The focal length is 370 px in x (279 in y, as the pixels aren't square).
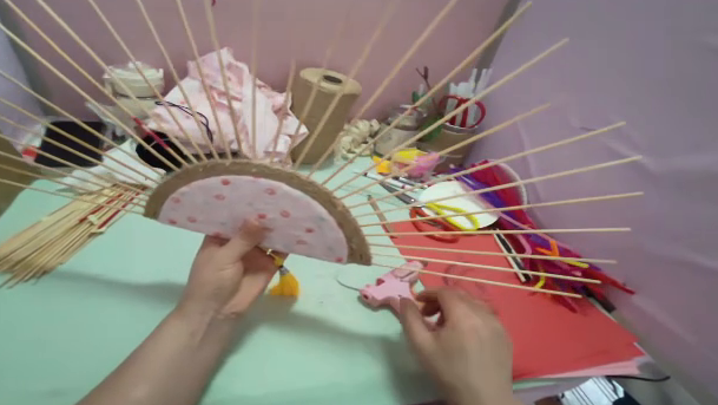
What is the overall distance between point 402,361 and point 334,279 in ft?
0.448

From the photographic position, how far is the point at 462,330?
0.304 metres

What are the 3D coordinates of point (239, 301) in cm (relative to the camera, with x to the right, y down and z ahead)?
(-10.5, 11.5, 32.0)

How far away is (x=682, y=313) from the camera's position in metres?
0.411

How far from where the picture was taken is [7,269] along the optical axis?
1.273ft

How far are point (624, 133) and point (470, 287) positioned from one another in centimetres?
31.3

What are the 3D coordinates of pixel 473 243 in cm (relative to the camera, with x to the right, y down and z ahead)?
(16.9, 8.2, 56.5)

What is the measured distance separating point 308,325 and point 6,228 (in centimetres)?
40.0

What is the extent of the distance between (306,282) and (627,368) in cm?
37.8

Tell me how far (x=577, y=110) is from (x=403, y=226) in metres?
0.323

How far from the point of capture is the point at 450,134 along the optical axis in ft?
2.293

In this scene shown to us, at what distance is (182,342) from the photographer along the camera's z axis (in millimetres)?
281

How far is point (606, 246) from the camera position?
0.484m

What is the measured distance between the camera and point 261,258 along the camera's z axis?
35.4 cm

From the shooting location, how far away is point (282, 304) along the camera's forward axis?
41.1cm

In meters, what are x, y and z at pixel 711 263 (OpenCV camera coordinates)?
(0.348, 0.080, 0.385)

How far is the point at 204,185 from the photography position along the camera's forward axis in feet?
0.988
